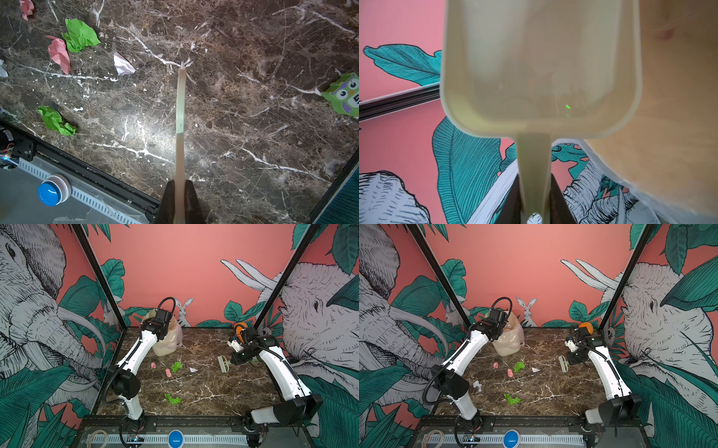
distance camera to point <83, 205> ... 40cm.
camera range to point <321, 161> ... 27cm.
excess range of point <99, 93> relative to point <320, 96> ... 8cm.
